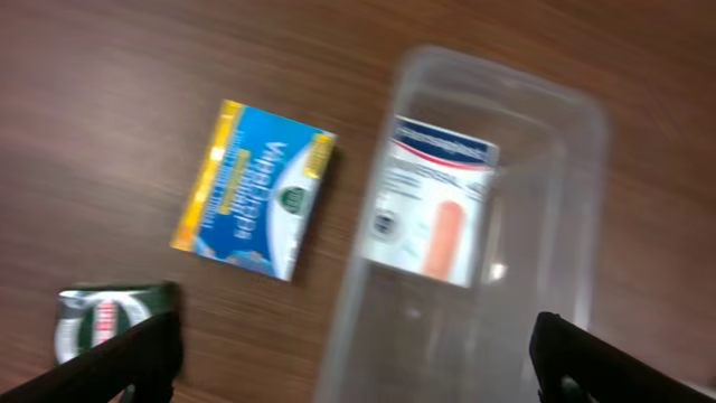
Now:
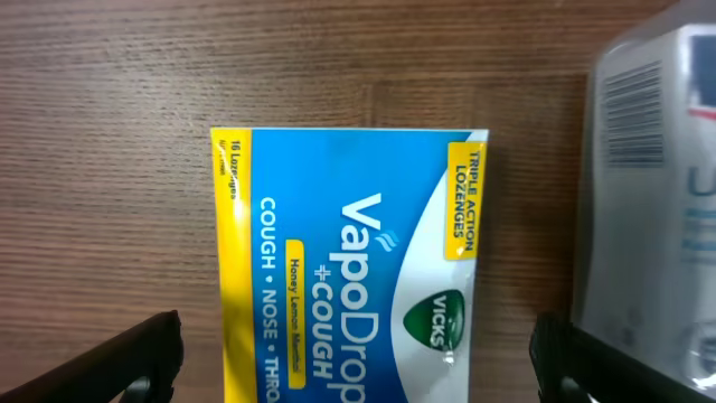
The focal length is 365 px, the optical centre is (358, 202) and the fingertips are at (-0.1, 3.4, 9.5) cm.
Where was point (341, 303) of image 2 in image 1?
[256, 180]
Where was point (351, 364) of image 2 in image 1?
[252, 209]
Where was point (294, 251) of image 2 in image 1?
[243, 154]
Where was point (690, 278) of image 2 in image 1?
[384, 195]
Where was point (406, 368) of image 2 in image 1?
[274, 217]
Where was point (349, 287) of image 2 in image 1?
[262, 175]
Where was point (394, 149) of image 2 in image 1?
[294, 128]
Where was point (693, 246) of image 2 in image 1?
[387, 184]
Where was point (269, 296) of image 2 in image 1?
[226, 168]
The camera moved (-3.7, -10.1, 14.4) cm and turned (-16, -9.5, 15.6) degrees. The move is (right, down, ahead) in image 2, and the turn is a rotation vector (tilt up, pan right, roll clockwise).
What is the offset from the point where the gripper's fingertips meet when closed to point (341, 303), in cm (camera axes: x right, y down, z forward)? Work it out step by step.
In image 1: (256, 180)
Lens distortion: small
With the camera's turn undone = (256, 180) rotated by (16, 9.5, -15.6) degrees = (299, 98)
Disparity in y = 98 - 303 = -205 px
Pixels from centre = 98 - 202 = -104 px
Depth = (focal length * move down - pixels from centre * move ahead) / disparity = (365 * (-10.1) - (-104) * 14.4) / (-205) = (-3686.5 - (-1497.6)) / (-205) = -2188.9 / (-205) = 10.7 cm
Right of the camera = (x - centre x) * depth / focal length = (341 - 358) * 10.7 / 365 = -0.5 cm
Down from the camera = (y - centre y) * depth / focal length = (303 - 202) * 10.7 / 365 = 3.0 cm
Offset = (right, down, depth) - fingertips = (-0.5, 3.0, 10.7) - (-0.1, 3.4, 9.5) = (-0.4, -0.4, 1.2) cm
Is that point where the fingertips would close? maybe
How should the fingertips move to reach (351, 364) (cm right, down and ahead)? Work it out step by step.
In image 1: (252, 209)
Lens distortion: small
With the camera's turn undone = (252, 209) rotated by (16, 9.5, -15.6) degrees = (305, 128)
Disparity in y = 128 - 364 = -236 px
Pixels from centre = 128 - 202 = -74 px
Depth = (focal length * move down - pixels from centre * move ahead) / disparity = (365 * (-10.1) - (-74) * 14.4) / (-236) = (-3686.5 - (-1065.6)) / (-236) = -2620.9 / (-236) = 11.1 cm
Right of the camera = (x - centre x) * depth / focal length = (351 - 358) * 11.1 / 365 = -0.2 cm
Down from the camera = (y - centre y) * depth / focal length = (364 - 202) * 11.1 / 365 = 4.9 cm
Offset = (right, down, depth) - fingertips = (-0.2, 4.9, 11.1) - (-0.1, 3.4, 9.5) = (-0.1, 1.5, 1.6) cm
Is that point where the fingertips would close? no
